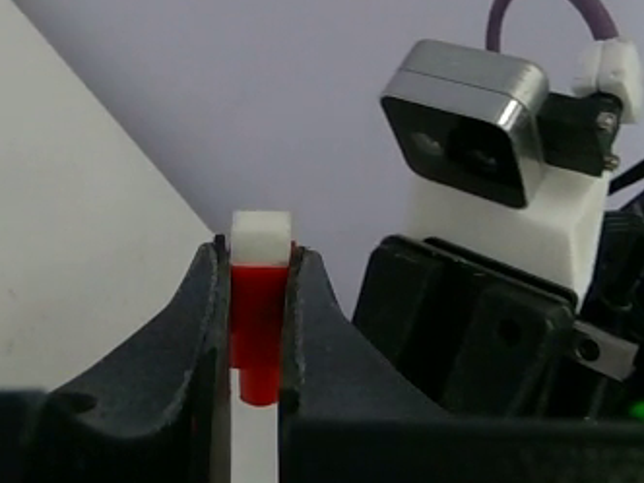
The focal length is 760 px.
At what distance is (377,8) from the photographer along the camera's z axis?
0.732 m

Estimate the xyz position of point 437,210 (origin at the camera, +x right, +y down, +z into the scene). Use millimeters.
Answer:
(35, -10, 234)

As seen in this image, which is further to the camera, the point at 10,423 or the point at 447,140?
the point at 447,140

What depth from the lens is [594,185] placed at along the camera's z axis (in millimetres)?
211

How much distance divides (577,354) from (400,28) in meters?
0.576

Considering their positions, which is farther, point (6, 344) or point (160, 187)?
point (160, 187)

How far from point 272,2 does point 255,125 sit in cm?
13.2

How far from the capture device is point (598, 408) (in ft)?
0.720

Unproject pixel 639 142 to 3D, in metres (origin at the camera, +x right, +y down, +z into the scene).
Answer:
(0.298, -0.094, 0.714)

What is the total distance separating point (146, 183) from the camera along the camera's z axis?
0.788 metres

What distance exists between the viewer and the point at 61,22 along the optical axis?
32.82 inches

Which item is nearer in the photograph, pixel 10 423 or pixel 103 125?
pixel 10 423

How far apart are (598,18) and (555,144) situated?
5.1 cm

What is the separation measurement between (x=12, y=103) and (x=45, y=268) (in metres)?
0.188

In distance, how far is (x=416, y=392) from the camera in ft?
0.274

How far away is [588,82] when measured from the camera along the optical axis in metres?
0.202

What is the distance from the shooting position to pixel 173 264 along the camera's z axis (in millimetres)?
747

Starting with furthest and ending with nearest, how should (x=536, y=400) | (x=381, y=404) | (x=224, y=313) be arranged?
(x=536, y=400) → (x=224, y=313) → (x=381, y=404)

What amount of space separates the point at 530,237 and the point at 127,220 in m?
0.575

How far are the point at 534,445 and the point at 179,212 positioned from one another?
2.578 feet

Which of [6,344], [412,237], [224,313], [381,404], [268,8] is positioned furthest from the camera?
[268,8]

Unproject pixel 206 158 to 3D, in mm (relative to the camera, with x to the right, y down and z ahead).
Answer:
(-129, -94, 843)

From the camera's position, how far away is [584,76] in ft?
0.669
